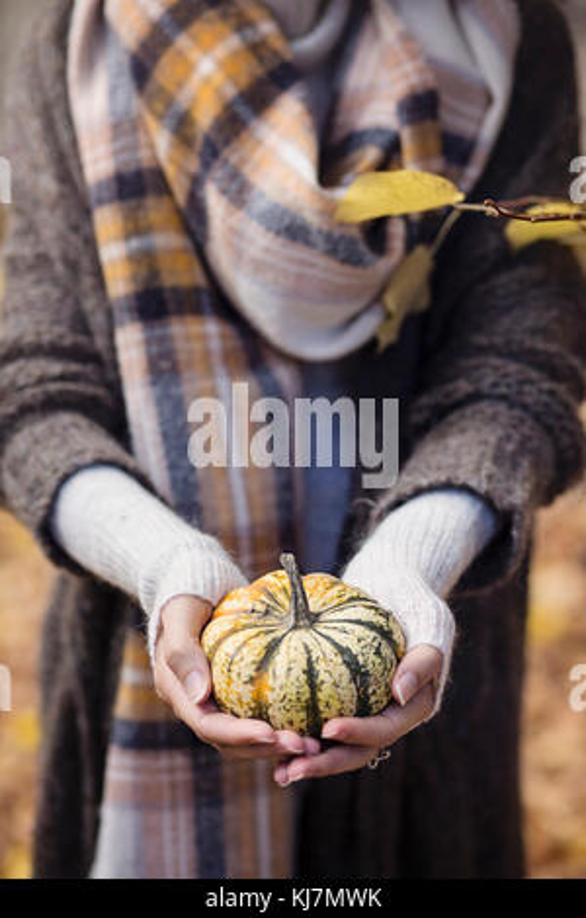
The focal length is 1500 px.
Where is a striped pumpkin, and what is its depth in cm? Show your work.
Pixel: (301, 651)
Opposite edges: (204, 645), (401, 655)
Size in the image = √((401 − 204)² + (655 − 645)²) = 197 px
True size ≈ 10.2 cm
Depth = focal length × true size ÷ size in the image = 1500 × 10.2 ÷ 197 = 77.7 cm
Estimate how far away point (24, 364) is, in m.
0.977
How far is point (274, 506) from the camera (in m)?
0.985
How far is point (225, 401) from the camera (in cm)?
97.6
